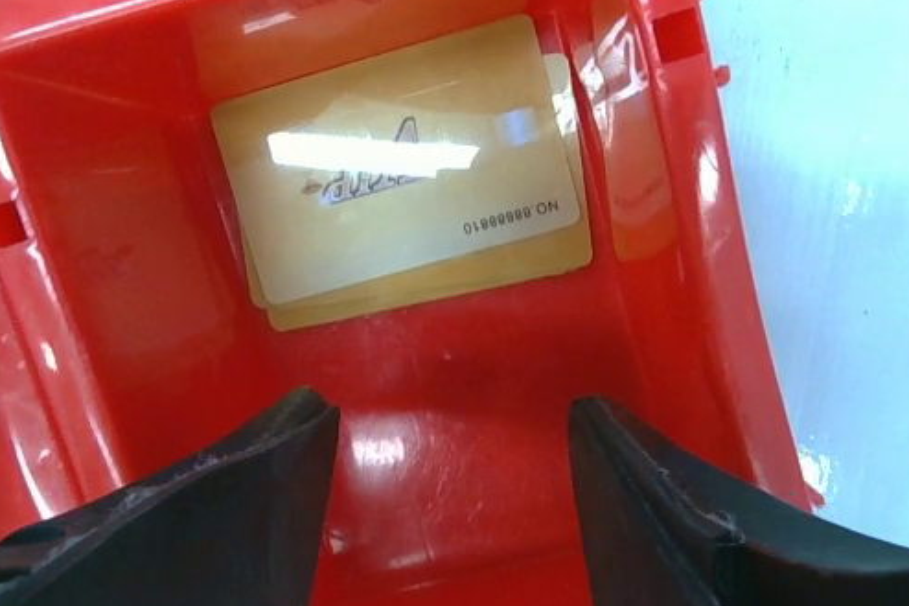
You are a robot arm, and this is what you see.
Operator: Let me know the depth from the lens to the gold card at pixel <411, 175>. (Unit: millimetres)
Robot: approx. 185 millimetres
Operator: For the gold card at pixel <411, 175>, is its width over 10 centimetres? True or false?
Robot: false
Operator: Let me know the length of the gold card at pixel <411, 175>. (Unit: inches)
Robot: approx. 3.5 inches
